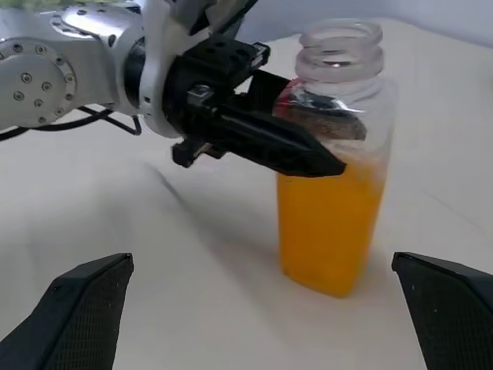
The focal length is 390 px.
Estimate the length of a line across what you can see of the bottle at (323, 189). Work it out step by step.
True size ≈ 16.5 cm
Endpoints: (311, 288), (346, 19)
Size in pixels = √((346 − 311)² + (288 − 19)²) = 271 px
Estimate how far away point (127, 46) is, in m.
0.24
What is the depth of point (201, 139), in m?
0.22
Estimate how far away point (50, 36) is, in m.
0.23
